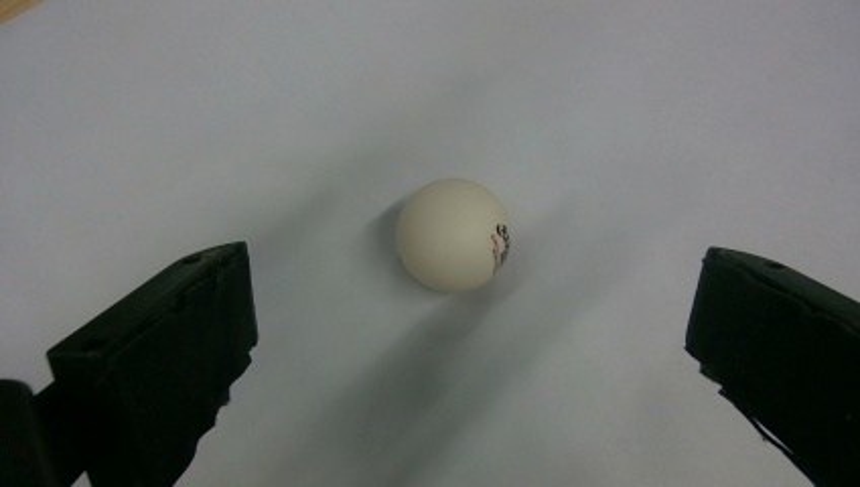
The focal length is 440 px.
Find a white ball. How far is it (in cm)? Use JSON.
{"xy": [455, 222], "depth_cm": 13.9}
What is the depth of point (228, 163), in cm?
18.4
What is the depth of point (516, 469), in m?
0.15
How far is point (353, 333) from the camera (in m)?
0.17
